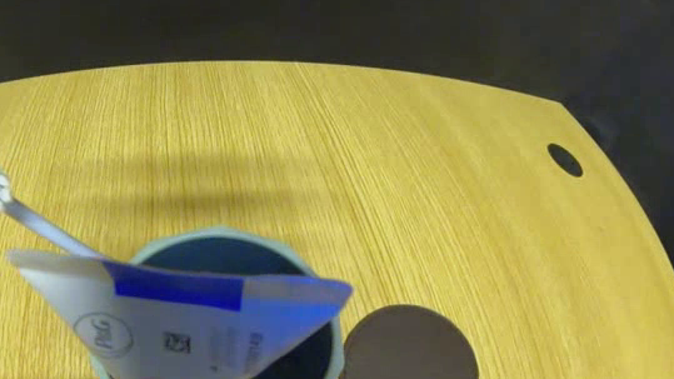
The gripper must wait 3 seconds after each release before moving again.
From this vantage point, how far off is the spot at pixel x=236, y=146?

33.4 centimeters

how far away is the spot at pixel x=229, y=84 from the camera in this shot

39.5 centimeters

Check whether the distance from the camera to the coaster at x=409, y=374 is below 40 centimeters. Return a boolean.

true

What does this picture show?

It shows a wooden table with a blue and white printed item over a round container, and a brown disc nearby.

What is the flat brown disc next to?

The flat brown disc is next to the round container with the pale rim.

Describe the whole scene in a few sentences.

A light wooden tabletop with a curved edge fills most of the view, with a dark area beyond it. A blue and white item with printing on it is in front of a round container with a pale rim and a dark inside. A flat brown disc and a small dark oval are also on the tabletop.

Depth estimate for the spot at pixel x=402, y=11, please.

41.6 centimeters

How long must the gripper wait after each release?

It must wait 3 seconds.

